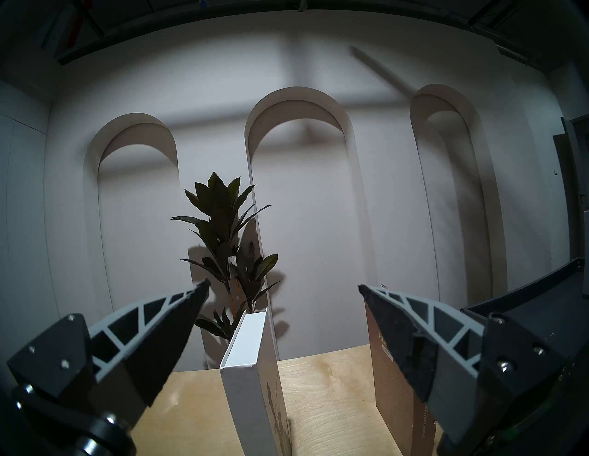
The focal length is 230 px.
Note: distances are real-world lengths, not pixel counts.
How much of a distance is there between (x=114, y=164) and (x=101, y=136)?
24.3 cm

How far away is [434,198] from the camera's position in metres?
1.820

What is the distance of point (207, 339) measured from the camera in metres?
1.487

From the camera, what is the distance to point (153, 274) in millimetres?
1638

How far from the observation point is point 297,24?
160.5 cm

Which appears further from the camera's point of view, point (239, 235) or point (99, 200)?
point (99, 200)

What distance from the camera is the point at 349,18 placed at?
163.8cm

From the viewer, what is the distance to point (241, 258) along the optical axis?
56.41 inches

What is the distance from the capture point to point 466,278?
1812mm

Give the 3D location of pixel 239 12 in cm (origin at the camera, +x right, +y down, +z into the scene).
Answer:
(-42.6, -184.5, 161.0)

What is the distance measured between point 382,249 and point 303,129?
1111 mm

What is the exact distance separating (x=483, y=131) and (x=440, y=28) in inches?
45.45

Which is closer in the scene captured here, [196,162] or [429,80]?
[196,162]

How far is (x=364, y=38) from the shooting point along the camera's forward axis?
5.373 feet

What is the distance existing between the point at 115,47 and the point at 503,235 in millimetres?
3754

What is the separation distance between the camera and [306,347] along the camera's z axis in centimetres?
172.1

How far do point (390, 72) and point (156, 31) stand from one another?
6.526 ft

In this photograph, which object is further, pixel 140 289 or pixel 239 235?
pixel 140 289

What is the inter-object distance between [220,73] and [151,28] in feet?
3.032

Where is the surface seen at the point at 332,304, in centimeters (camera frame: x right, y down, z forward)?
(34.5, 61.7, 173.8)

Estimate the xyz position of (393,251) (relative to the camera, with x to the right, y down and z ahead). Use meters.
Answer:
(0.758, 0.177, 1.581)
